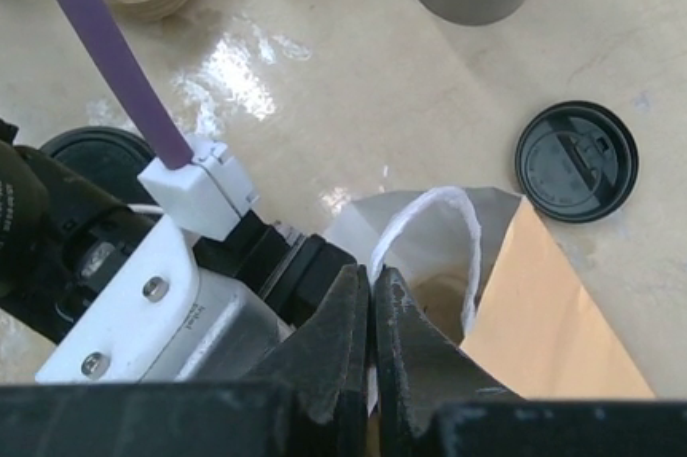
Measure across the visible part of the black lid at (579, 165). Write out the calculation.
True size ≈ 9.2 cm
Edge pixels: (539, 115), (614, 209)
Size in pixels = √((614 − 539)² + (209 − 115)²) = 120 px
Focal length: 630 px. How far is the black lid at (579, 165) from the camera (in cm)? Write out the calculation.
Depth = focal length × true size ÷ size in pixels = 630 × 9.2 ÷ 120 = 48.3 cm
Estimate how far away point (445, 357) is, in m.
0.09
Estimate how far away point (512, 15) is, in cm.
50.0
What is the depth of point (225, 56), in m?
0.48
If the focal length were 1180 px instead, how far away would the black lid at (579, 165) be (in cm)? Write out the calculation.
Depth = focal length × true size ÷ size in pixels = 1180 × 9.2 ÷ 120 = 90.5 cm
